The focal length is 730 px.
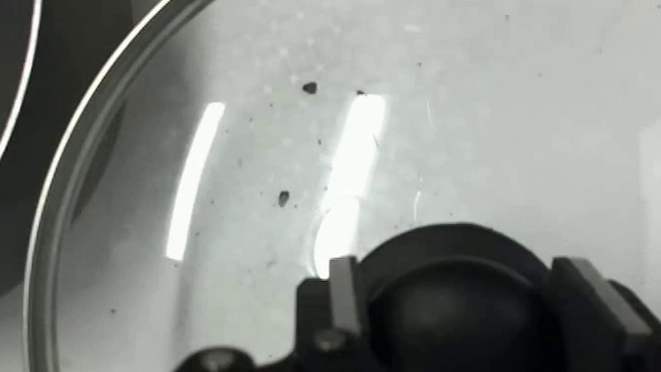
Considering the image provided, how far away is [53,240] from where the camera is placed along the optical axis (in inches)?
8.79

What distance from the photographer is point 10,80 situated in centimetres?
32.6

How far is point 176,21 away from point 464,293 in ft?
0.41

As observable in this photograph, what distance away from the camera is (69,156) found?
0.22 meters

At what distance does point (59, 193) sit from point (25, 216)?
0.02 m

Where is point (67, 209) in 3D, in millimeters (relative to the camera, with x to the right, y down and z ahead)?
(-81, 7, 224)

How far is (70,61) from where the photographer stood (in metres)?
0.23

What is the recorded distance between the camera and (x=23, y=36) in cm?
32.7

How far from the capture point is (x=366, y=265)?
0.17 m

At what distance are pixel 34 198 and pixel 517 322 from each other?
16.0cm

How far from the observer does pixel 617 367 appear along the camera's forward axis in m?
0.13

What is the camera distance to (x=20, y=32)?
327mm

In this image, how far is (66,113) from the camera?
0.23 metres

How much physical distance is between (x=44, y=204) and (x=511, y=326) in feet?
0.47

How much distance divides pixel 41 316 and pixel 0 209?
3.5 centimetres

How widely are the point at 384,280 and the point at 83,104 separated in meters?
0.11

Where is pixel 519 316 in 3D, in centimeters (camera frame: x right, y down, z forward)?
(4.1, 2.9, 15.7)

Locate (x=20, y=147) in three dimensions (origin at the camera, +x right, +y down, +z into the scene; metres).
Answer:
(-0.092, -0.011, 0.217)
